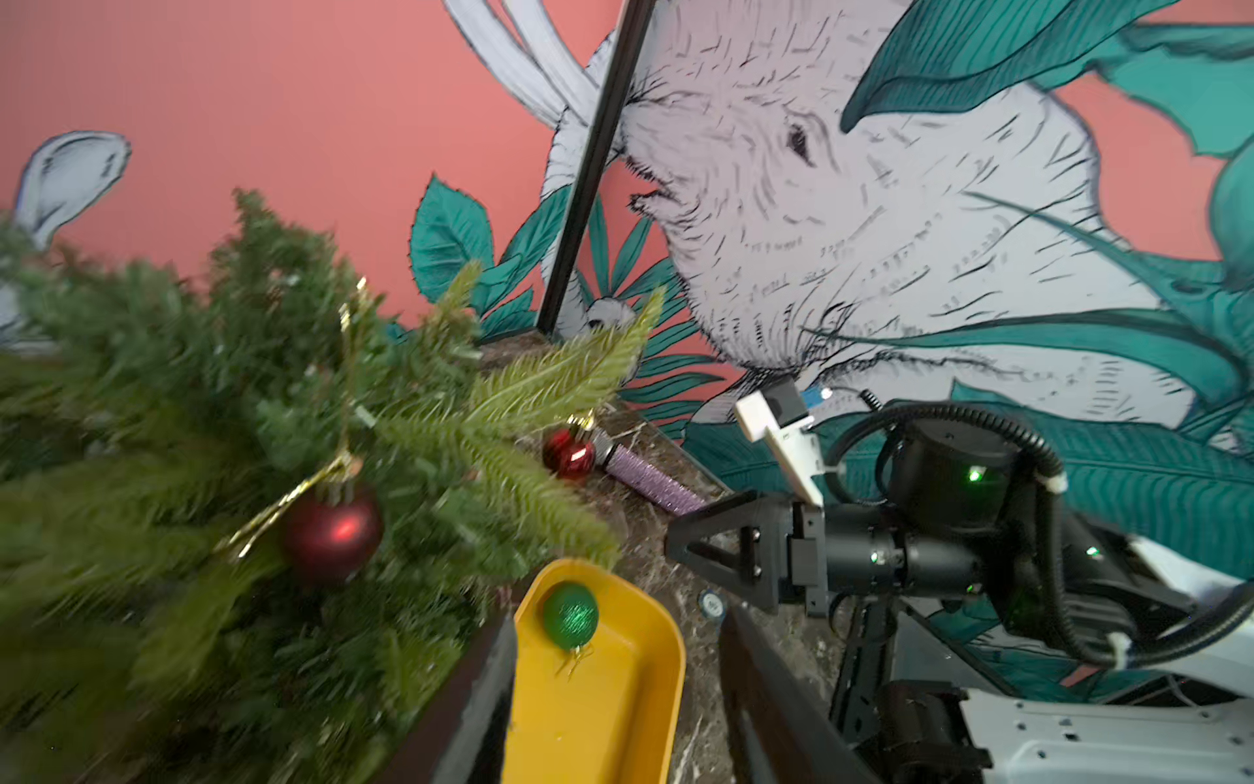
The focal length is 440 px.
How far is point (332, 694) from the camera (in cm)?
16.7
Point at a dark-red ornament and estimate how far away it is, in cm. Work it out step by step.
Position in the image: (333, 534)
Edge pixels: (328, 493), (336, 584)
Size in pixels = √((336 - 328)² + (584 - 493)²) = 91 px
Physical size ≈ 2.7 cm
Distance = focal length · physical size / size in pixels = 440 · 2.7 / 91 = 13.1 cm
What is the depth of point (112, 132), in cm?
36.1
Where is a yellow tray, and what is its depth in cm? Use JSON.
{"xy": [594, 717], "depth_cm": 41.2}
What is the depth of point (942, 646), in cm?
64.0
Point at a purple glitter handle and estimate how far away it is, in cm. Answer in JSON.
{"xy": [629, 469], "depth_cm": 64.2}
